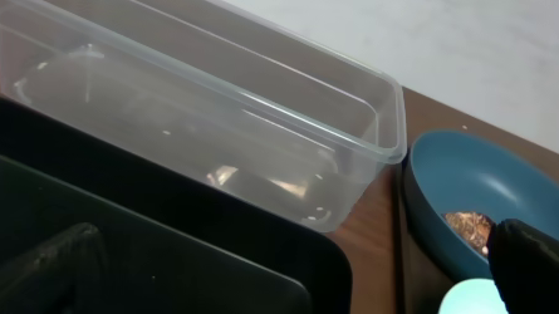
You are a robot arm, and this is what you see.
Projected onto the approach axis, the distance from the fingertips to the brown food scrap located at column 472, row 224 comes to 7.9 inches.
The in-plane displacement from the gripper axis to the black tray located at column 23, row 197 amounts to 6.8 inches left and 3.8 inches down.
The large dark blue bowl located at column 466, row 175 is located 15.4 inches from the end effector's fingertips.
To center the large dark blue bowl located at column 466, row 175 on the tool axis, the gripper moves 7.2 inches right and 7.7 inches down.
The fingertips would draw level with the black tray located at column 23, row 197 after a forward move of 5.1 inches.
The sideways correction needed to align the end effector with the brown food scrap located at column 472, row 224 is 6.0 inches right.
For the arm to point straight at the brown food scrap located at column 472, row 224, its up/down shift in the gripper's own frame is 7.2 inches down.
